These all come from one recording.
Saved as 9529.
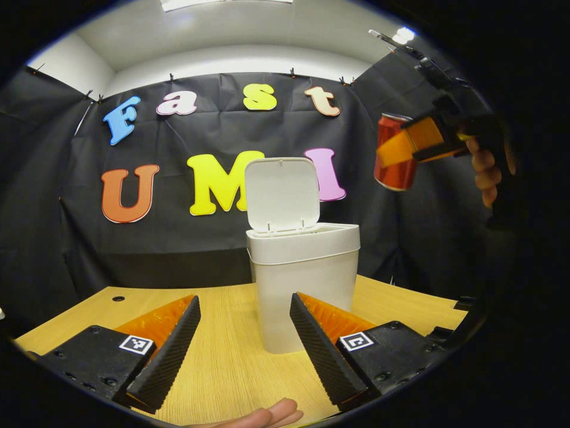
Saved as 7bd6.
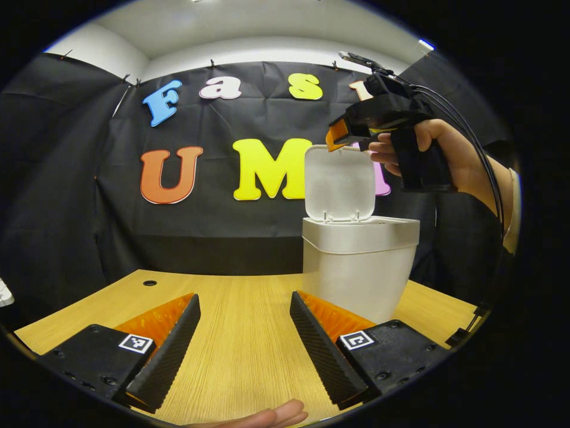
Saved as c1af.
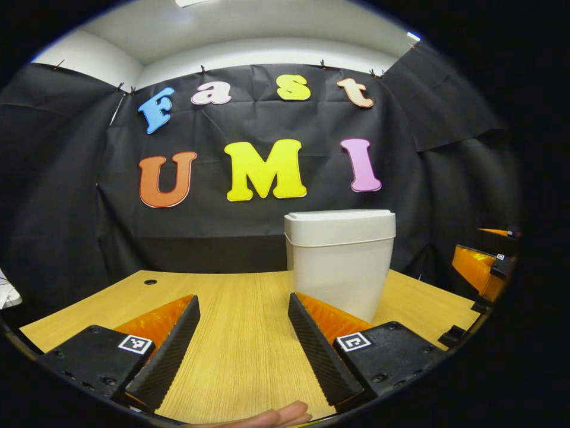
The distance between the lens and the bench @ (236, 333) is 32.5 centimetres.
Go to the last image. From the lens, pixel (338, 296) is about 28.5 centimetres away.
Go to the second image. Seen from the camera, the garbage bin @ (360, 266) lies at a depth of 27.4 centimetres.
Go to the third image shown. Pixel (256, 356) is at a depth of 24.9 centimetres.
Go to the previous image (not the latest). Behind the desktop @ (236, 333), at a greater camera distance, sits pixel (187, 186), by 35.7 centimetres.
